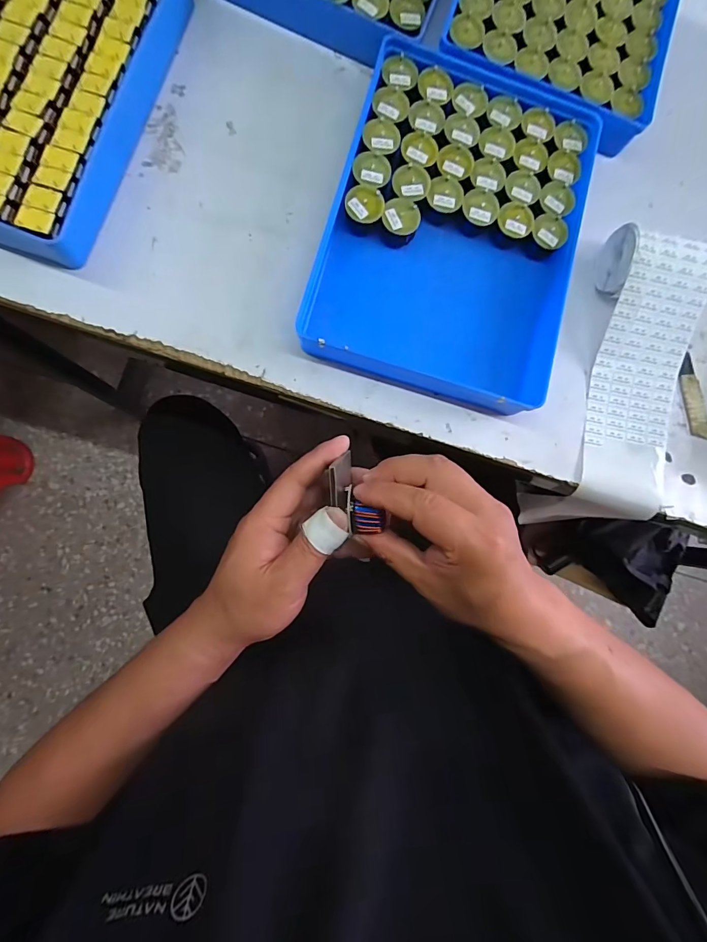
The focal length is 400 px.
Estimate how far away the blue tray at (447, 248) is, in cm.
38.6
